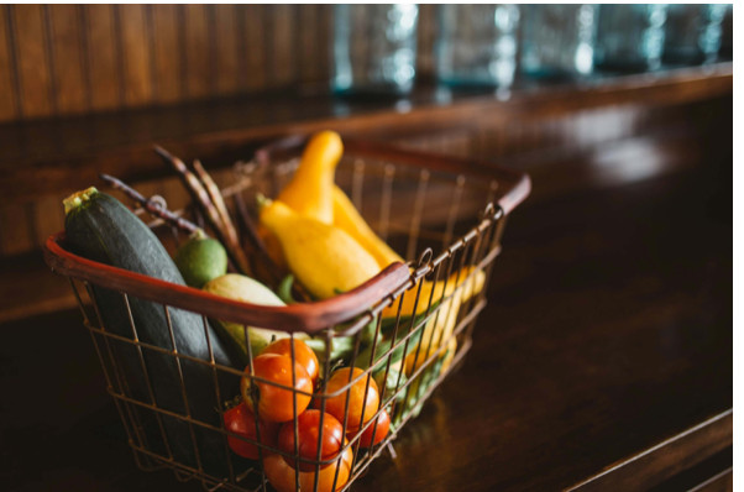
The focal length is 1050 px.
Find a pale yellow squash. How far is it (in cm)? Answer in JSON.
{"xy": [318, 251], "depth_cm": 89.3}
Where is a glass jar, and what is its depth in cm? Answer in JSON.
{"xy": [558, 40], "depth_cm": 156.0}
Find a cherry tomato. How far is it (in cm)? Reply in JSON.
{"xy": [276, 393], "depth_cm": 68.8}
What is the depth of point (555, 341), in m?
1.052
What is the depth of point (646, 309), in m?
1.146
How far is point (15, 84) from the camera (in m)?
1.074
